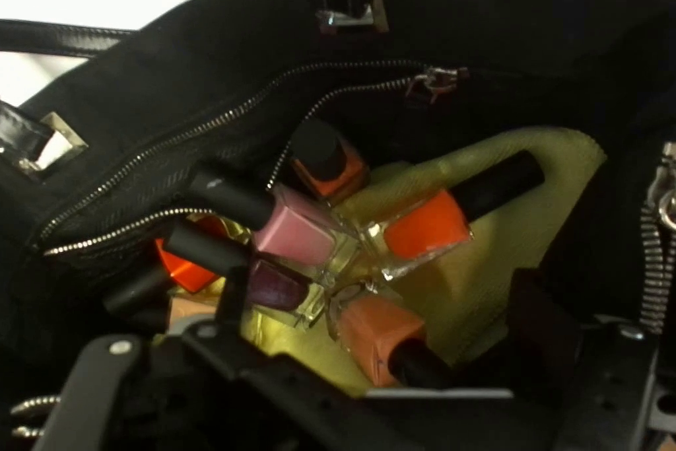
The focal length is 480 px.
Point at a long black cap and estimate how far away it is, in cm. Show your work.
Position in the image: (513, 177)
Opposite edges: (459, 206), (538, 163)
Size in the image = √((538 - 459)² + (206 - 163)²) = 90 px
Actual size ≈ 3.7 cm
Depth = focal length × actual size / size in the image = 480 × 3.7 / 90 = 19.7 cm
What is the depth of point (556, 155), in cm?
20.8
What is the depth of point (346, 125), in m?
0.22
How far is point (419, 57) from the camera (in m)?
0.18
